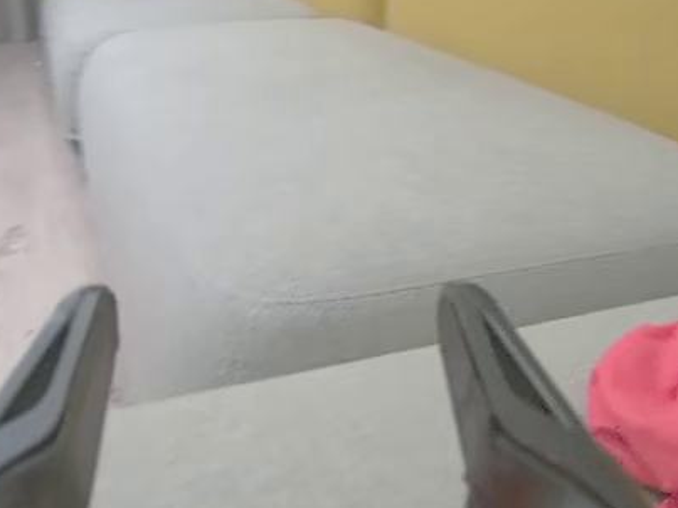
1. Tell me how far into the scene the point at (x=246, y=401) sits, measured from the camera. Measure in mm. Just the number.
379
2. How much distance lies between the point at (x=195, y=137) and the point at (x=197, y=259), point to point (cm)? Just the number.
24.8
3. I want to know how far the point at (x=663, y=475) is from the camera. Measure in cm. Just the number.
28.6
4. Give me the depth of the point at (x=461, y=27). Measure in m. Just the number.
1.350
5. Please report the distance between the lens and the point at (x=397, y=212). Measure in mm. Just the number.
643
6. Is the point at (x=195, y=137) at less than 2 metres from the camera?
yes
